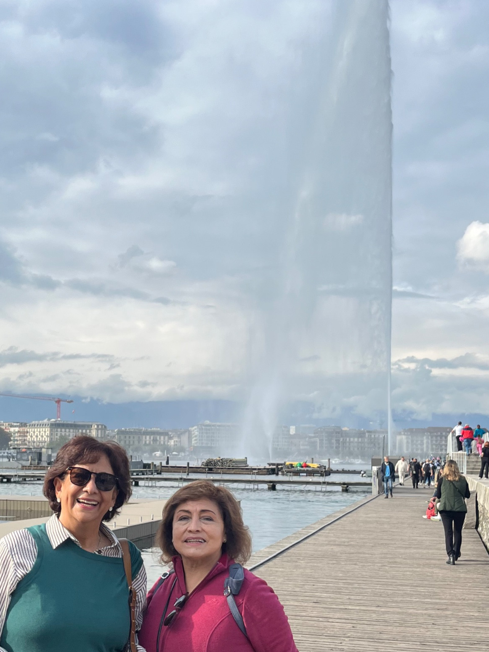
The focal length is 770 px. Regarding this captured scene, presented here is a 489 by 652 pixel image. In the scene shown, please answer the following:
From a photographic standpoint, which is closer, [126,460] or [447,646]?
[126,460]

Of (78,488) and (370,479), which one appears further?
(370,479)

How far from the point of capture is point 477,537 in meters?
18.6

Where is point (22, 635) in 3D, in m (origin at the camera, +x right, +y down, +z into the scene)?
(-0.73, 1.02, 2.44)

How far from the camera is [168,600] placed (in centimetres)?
268

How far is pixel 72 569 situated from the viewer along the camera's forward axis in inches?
100

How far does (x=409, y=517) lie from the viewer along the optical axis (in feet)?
78.8

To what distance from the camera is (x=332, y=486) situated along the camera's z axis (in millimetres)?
62030

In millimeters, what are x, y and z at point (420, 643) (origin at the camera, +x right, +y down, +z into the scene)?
(1902, 3436, 8068)

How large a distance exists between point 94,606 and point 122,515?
83.3 ft

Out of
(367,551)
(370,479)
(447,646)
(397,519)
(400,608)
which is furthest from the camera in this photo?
(370,479)

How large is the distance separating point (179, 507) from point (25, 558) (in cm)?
59

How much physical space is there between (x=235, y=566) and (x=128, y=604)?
0.40 metres

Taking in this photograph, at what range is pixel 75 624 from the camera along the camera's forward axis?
2462mm

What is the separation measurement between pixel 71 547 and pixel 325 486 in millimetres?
61524

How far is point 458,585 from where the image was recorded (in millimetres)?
11628

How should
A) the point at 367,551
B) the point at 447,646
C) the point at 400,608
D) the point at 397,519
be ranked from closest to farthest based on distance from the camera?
the point at 447,646
the point at 400,608
the point at 367,551
the point at 397,519

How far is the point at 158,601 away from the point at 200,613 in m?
0.23

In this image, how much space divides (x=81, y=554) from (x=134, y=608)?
0.30 m

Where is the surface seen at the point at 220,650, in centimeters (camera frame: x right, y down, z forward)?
(-8, 109, 249)

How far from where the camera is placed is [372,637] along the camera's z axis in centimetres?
828

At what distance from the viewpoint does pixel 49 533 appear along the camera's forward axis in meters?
2.62

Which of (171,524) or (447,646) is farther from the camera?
(447,646)
